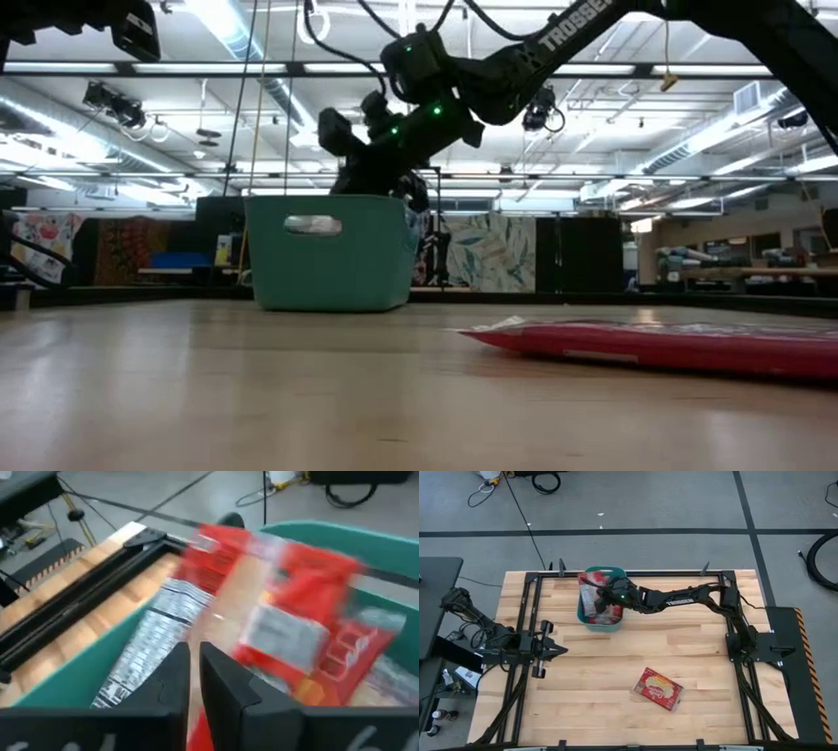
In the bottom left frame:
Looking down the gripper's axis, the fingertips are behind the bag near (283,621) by 2.6 cm.
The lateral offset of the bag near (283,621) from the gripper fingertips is 4.6 cm to the right.
